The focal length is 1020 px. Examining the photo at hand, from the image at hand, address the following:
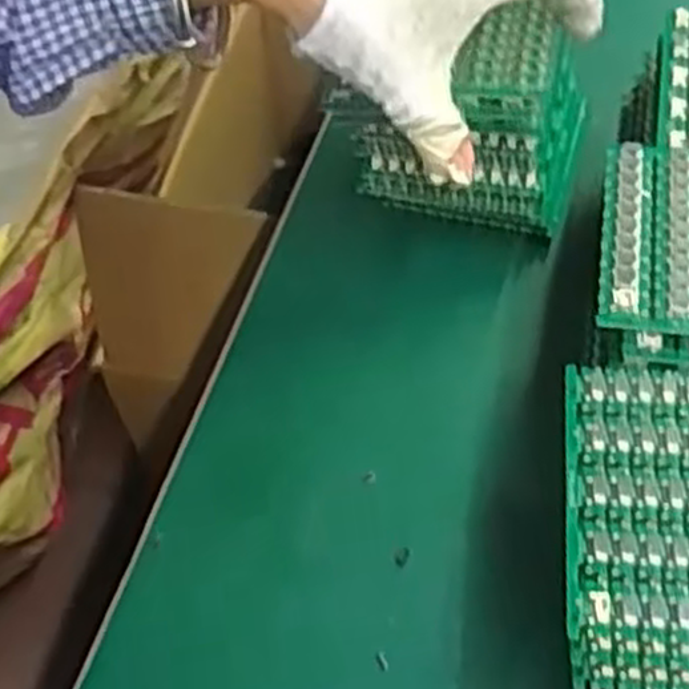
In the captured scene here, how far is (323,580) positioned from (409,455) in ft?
0.200

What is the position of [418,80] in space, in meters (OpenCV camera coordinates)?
(0.028, -0.100, 0.380)

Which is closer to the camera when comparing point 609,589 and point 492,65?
point 609,589

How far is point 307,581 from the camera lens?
38.3cm

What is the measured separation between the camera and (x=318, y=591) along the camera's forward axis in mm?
381

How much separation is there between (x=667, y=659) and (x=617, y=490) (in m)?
0.049

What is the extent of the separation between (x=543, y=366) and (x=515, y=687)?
0.433 ft

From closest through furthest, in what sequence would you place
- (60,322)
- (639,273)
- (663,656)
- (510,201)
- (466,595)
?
1. (663,656)
2. (639,273)
3. (466,595)
4. (510,201)
5. (60,322)

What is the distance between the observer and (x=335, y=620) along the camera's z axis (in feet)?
1.231

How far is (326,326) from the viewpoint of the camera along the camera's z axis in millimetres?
449

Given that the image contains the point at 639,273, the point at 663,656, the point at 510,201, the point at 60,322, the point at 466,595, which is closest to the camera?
the point at 663,656

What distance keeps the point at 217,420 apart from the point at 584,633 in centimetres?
19.0

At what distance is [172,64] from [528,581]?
543 millimetres

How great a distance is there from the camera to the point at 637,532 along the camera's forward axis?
295mm

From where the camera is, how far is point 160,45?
37.5cm

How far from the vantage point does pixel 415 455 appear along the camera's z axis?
1.343ft

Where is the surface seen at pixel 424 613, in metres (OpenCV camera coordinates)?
(0.030, 0.098, 0.374)

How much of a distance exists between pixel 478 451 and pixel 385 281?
0.094 m

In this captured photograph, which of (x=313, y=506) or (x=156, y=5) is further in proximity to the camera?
(x=313, y=506)

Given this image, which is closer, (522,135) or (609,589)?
(609,589)

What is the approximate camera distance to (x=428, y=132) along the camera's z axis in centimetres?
38.8

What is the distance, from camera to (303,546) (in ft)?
1.281

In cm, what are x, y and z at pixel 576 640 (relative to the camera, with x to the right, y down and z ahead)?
(6.5, 8.3, 28.6)
